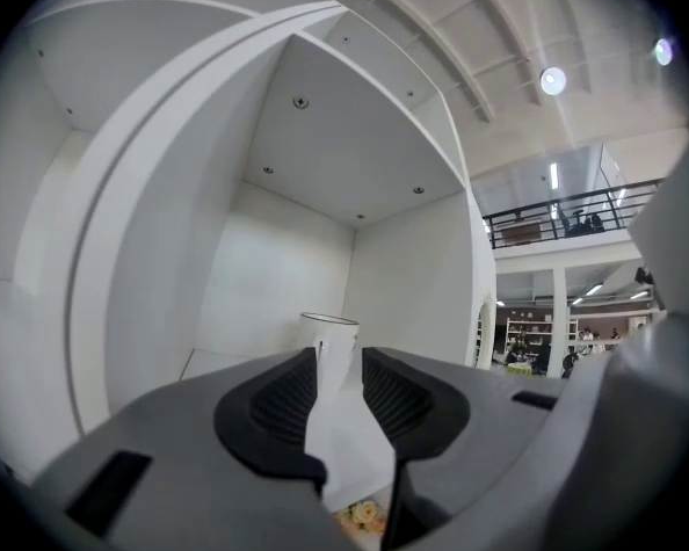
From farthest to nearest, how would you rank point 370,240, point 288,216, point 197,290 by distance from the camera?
point 370,240 → point 288,216 → point 197,290

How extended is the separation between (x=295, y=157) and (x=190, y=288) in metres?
0.20

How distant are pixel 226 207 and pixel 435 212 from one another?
0.962 ft

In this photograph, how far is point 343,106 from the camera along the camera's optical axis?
0.12 m

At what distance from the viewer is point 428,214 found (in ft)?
0.79

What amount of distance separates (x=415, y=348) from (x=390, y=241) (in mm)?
175

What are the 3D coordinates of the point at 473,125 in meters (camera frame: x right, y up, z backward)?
(3.464, 3.890, -3.055)

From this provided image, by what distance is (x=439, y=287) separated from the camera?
20.6 cm

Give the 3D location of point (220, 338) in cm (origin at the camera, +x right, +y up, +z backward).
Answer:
(-18.6, -9.7, -22.4)

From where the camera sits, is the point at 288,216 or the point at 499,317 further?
the point at 499,317

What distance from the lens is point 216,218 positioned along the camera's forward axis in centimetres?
15.8

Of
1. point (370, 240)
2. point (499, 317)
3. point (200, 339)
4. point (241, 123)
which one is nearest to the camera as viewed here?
point (241, 123)

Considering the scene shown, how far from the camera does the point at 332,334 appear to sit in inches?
7.29

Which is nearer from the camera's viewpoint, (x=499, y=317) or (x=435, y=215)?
(x=435, y=215)

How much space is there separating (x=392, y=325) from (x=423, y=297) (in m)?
0.06

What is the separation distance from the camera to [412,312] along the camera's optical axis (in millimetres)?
229

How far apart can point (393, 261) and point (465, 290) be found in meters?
0.12

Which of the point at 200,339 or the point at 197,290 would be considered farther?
the point at 200,339

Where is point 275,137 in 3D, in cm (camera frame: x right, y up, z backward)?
(-8.0, 16.1, -16.1)

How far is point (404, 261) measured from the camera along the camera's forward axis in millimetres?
260

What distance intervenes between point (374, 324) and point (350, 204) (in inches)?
8.17

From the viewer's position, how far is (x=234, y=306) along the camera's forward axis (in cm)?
24.1

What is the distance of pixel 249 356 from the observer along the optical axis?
0.25 m
